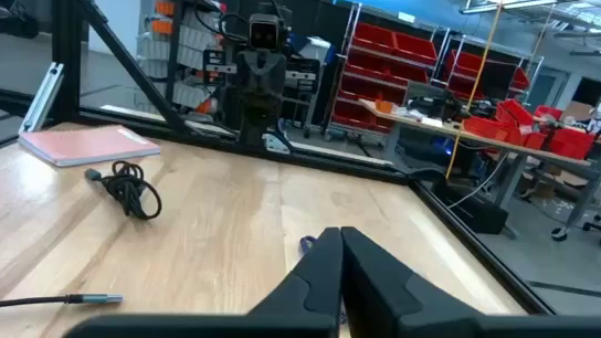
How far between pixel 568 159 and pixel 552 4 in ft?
9.416

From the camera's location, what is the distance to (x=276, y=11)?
61.2 centimetres

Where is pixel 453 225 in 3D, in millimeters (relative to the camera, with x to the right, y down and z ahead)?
(264, 98, 612)

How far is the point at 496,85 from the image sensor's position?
3.603m

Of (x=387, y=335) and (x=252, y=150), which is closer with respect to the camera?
(x=387, y=335)

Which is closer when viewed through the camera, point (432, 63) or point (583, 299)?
point (583, 299)

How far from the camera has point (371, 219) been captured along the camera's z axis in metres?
0.588

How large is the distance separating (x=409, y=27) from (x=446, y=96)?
6.243 feet

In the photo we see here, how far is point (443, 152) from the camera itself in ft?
10.838

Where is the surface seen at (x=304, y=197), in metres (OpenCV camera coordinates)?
(0.007, 0.048, 0.610)

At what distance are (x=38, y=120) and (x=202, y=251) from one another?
430mm

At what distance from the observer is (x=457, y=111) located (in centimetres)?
278.1

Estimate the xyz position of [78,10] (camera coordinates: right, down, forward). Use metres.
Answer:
(-0.388, -0.277, 0.632)

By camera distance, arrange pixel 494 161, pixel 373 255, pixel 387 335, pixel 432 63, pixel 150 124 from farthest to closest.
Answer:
1. pixel 432 63
2. pixel 494 161
3. pixel 150 124
4. pixel 373 255
5. pixel 387 335

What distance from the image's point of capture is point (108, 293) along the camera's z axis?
0.308 m

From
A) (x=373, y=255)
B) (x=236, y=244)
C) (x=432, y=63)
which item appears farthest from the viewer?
(x=432, y=63)

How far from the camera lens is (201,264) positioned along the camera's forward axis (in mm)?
376

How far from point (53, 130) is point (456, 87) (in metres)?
4.422

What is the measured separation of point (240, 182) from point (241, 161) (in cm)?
10.7

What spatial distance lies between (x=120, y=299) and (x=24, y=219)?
17.0cm

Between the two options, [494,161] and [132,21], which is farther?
[132,21]

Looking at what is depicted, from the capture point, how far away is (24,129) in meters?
0.587

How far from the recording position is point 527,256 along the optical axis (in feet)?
8.400
